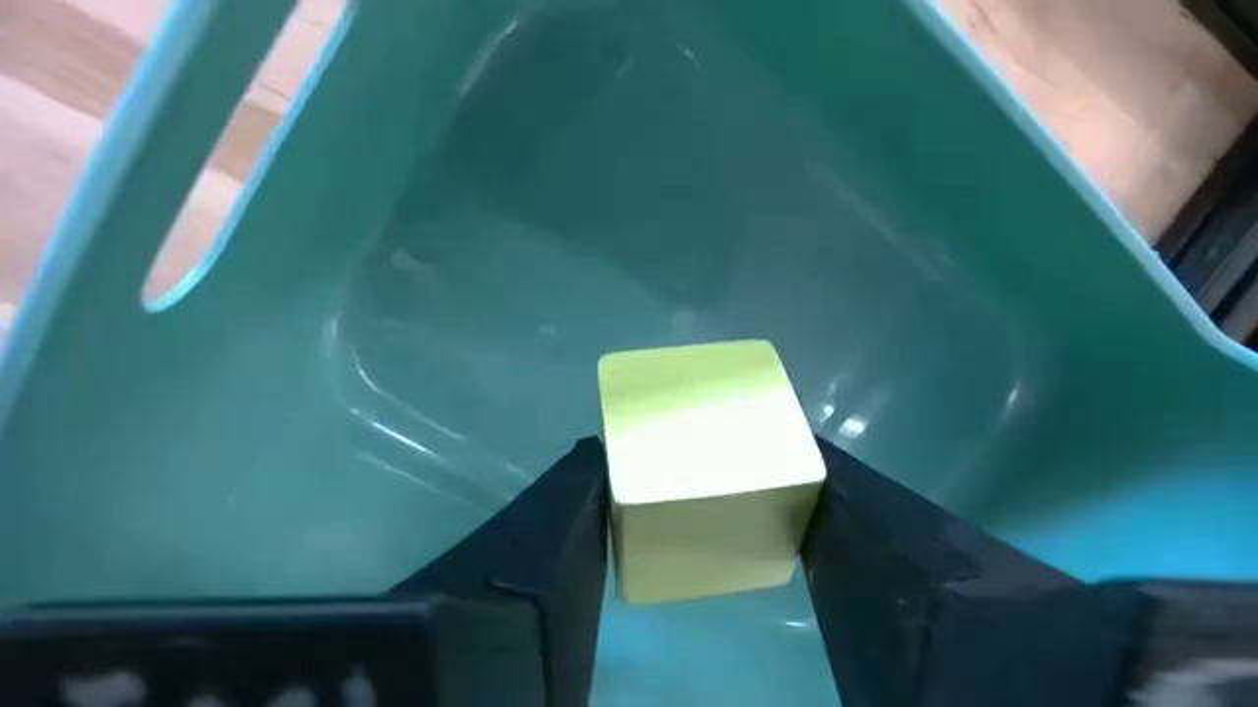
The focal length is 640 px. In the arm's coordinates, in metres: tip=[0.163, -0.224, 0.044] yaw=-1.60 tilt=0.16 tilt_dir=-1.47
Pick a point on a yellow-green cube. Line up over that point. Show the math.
Yellow-green cube: at (710, 462)
Going straight down, the gripper lands at: (704, 462)
Offset right in the image ≈ -0.005 m
Offset up in the image ≈ 0.013 m
Image right, in the arm's axes = (cos(yaw), sin(yaw)) = (cos(-1.60), sin(-1.60)) = (-0.029, -1.000)
Image up, in the arm's axes = (-sin(yaw), cos(yaw)) = (1.000, -0.029)
Move = offset right * image right + offset up * image up = -0.005 * (-0.029, -1.000) + 0.013 * (1.000, -0.029) = (0.013, 0.005) m
New position = tip + move = (0.163, -0.224) + (0.013, 0.005) = (0.176, -0.219) m
Length of the move = sqrt(0.013^2 + 0.005^2) = 0.014 m
Already lined up (within 0.02 m)? 0.014 < 0.02, so yes
